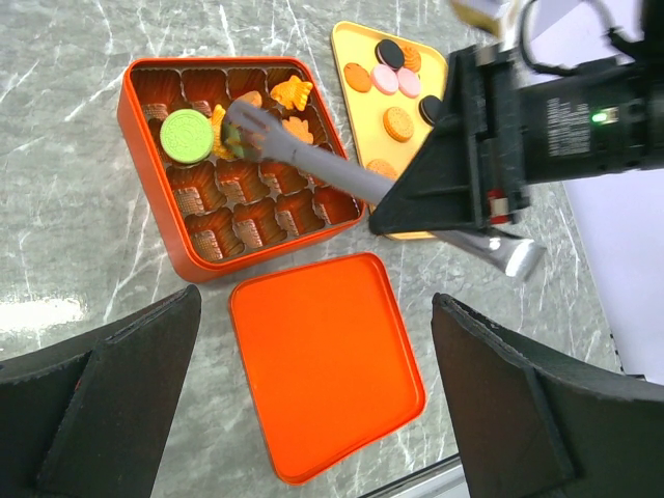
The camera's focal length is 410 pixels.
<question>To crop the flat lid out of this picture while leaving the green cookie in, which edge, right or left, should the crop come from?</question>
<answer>right</answer>
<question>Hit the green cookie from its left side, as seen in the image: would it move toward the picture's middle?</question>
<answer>yes</answer>
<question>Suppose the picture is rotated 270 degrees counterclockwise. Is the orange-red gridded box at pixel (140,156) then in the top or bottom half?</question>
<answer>top</answer>
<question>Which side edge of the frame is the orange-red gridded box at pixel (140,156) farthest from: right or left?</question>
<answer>right</answer>
